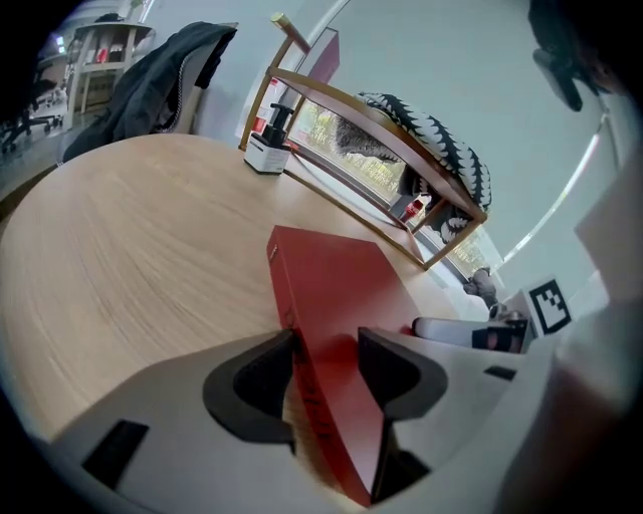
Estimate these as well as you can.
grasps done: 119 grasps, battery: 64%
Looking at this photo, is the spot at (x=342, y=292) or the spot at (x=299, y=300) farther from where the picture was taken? spot at (x=342, y=292)
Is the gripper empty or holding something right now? It has a red, flat boxy object between its jaws.
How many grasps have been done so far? 119 grasps have been done so far.
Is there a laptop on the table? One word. No
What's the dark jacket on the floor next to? The jacket isn't on the floor, it's draped over a chair.
